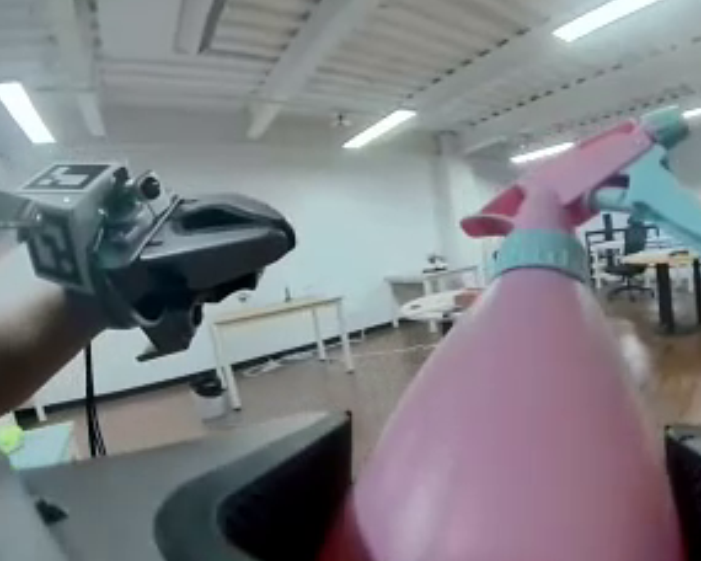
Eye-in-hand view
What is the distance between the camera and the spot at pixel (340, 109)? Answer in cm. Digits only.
453.7
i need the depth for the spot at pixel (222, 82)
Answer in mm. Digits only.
3593
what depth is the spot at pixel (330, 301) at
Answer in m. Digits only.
3.711
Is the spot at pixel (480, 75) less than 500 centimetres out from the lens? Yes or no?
yes
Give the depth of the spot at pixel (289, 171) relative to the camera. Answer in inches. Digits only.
183.8
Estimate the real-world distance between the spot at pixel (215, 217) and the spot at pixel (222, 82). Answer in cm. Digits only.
398.5
